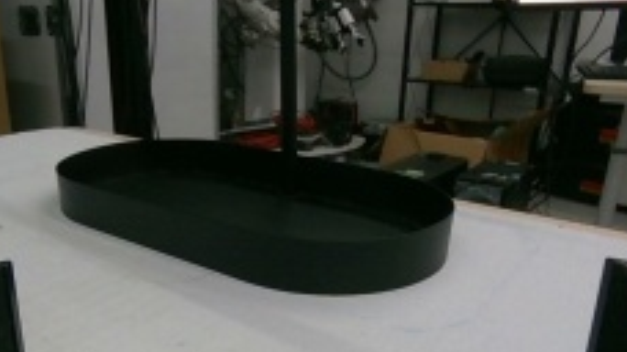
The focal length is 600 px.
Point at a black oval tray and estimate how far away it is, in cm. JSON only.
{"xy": [270, 204], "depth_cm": 44.4}
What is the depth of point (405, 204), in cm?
40.4
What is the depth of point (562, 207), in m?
2.618
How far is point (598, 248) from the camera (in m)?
0.362
